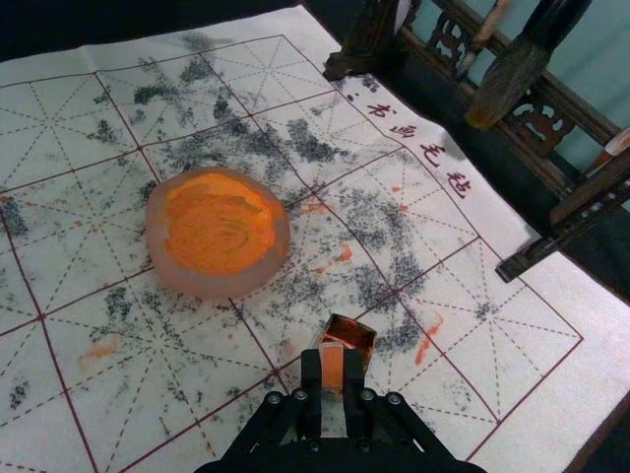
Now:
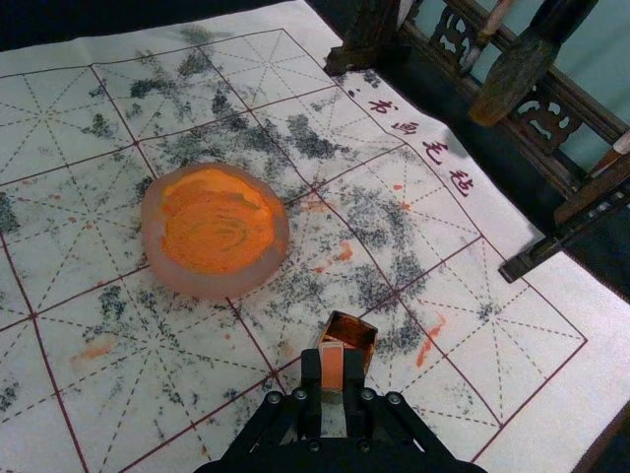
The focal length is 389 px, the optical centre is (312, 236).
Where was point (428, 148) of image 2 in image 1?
[426, 151]
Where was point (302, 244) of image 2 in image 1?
[303, 246]
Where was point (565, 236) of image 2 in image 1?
[560, 237]
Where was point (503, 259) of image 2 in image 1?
[500, 259]
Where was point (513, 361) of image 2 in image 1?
[510, 359]
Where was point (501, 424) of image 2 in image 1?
[498, 420]
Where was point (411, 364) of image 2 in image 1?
[410, 362]
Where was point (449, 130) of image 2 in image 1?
[446, 133]
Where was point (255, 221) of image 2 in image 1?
[256, 223]
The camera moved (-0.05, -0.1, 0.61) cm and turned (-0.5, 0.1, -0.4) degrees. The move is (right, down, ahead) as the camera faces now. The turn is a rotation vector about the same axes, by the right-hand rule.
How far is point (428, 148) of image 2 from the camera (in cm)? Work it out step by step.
Match in image 1: (426, 151)
Lens distortion: small
With the camera's turn undone = (426, 151) rotated by (0.5, -0.1, 0.4) degrees = (426, 148)
Parallax in x = 426 − 428 = -2 px, too small to triangulate
Depth ≈ 33.6 cm
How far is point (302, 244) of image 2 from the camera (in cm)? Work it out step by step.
Match in image 1: (303, 246)
Lens distortion: small
With the camera's turn undone = (303, 246) rotated by (0.5, -0.1, 0.4) degrees = (302, 243)
Parallax in y = 243 − 244 = -1 px, too small to triangulate
Depth ≈ 27.0 cm
